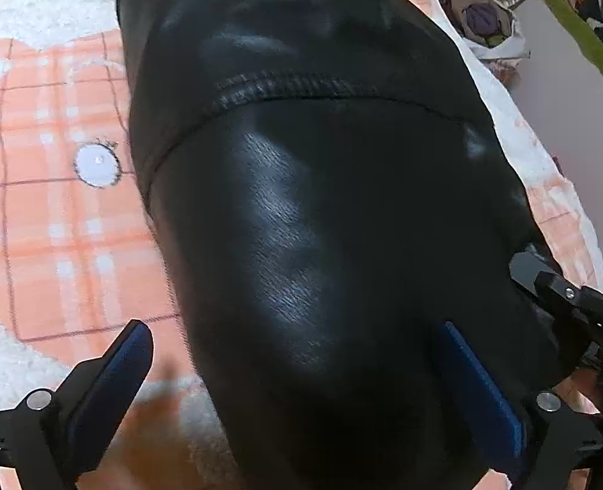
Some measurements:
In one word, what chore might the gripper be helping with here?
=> Laundry
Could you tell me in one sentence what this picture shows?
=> A gripper with dark, blue-tinted fingers is positioned over a shiny black leather-like item lying on peach and white plaid fabric.
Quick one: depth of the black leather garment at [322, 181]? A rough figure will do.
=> Roughly 4 inches
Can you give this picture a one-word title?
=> Leather
